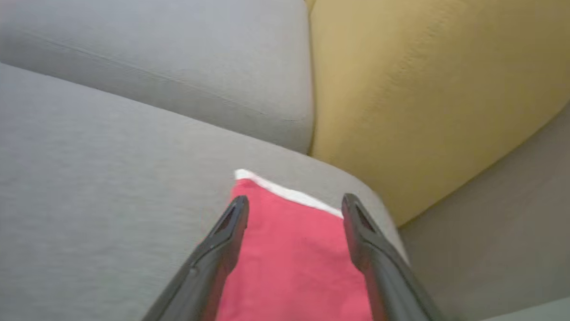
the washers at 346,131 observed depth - Not found.
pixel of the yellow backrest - 439,87
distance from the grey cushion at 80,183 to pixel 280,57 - 50.6 centimeters.
